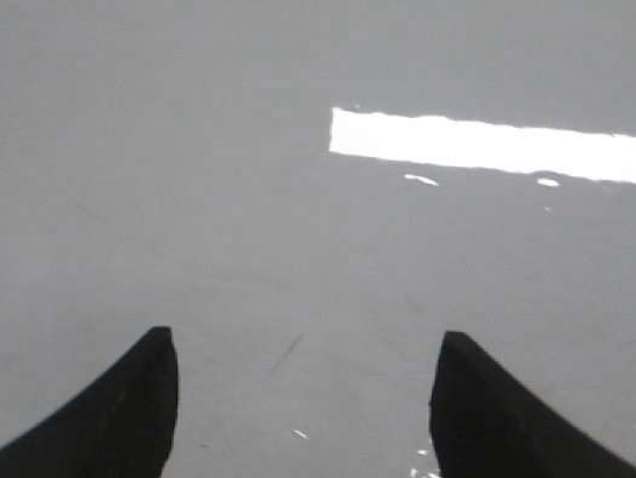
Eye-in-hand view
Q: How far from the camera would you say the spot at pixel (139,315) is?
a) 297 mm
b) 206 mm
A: b
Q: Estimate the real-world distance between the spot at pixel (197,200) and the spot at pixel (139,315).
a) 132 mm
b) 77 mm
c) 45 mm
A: c
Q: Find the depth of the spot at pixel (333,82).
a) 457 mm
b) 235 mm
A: b
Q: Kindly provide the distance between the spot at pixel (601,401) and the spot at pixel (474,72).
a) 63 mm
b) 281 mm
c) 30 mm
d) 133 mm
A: d
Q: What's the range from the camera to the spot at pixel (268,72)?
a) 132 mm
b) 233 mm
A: b
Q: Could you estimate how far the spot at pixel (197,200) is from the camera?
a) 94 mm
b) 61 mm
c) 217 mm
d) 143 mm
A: c
